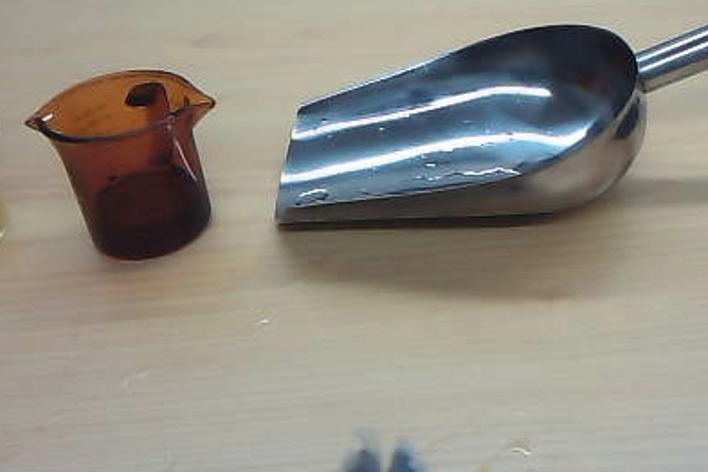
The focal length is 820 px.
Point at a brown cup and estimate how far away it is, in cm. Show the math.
Location: (128, 163)
Edges: (99, 76), (192, 239)
Span in the image = √((192 − 99)² + (239 − 76)²) = 188 px
Actual span ≈ 7.8 cm
Distance = focal length × actual span / span in the image = 820 × 7.8 / 188 = 34.0 cm
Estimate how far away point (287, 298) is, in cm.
31.8
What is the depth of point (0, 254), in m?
0.35
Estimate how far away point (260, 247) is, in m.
0.34
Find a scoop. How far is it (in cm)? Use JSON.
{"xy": [480, 121], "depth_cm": 38.0}
